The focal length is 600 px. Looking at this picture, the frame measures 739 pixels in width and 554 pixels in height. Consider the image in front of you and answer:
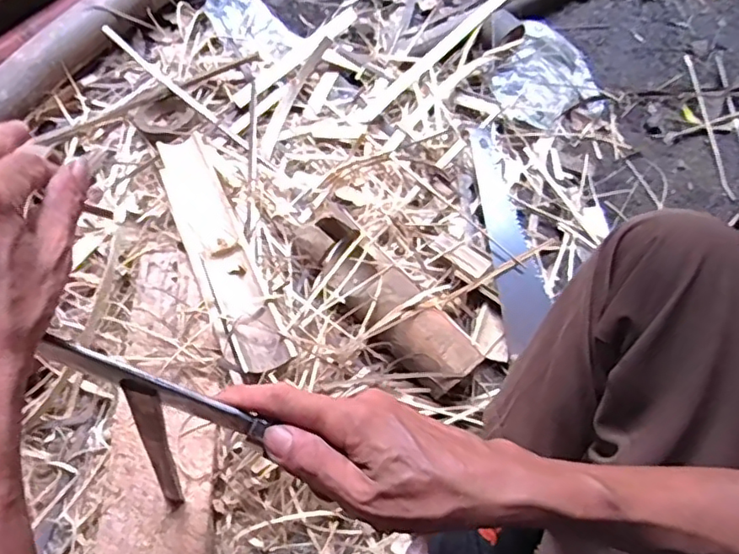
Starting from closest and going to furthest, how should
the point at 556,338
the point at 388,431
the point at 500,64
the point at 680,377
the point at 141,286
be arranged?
the point at 388,431, the point at 680,377, the point at 556,338, the point at 141,286, the point at 500,64

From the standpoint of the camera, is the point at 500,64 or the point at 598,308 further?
the point at 500,64

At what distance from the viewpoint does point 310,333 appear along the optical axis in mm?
773

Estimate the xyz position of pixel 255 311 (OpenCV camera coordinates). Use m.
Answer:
(-0.139, 0.043, 0.721)

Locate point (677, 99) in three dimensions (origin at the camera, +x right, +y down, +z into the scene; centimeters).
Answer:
(53.1, -30.5, 105.4)

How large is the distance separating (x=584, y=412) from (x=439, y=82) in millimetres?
622

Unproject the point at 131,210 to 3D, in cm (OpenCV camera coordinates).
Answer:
(-33.9, -9.4, 84.4)

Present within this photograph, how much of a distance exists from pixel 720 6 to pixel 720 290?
0.989m

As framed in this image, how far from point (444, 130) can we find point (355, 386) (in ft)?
1.403

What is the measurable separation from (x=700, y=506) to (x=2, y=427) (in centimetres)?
35.9

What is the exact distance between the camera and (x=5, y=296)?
259mm

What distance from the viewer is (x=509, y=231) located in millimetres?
888

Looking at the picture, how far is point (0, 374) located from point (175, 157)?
0.643 metres

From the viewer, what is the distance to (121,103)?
94.2cm

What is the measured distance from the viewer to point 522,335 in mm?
826

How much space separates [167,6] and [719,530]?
3.380ft

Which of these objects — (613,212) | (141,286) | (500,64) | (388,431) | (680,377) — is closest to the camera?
(388,431)

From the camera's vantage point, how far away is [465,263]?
2.761 feet

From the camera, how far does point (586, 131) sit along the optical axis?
101.5cm

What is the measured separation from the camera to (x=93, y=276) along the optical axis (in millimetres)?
813

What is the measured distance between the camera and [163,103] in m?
0.915

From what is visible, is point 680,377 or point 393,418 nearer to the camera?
point 393,418

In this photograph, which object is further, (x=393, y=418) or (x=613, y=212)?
(x=613, y=212)
